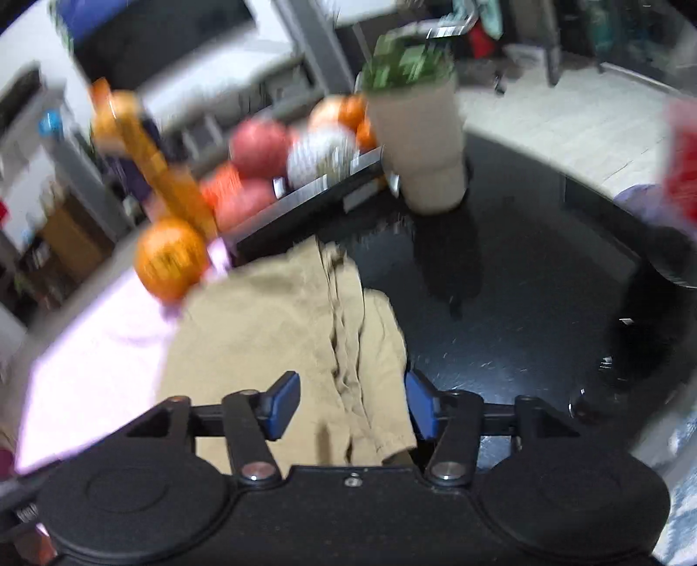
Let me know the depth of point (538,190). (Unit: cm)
31.3 cm or so.

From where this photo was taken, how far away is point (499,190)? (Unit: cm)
Around 33.4 cm.

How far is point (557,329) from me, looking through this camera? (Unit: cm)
About 21.5 cm.

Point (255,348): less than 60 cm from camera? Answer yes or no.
yes

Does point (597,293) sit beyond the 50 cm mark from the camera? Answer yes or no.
no

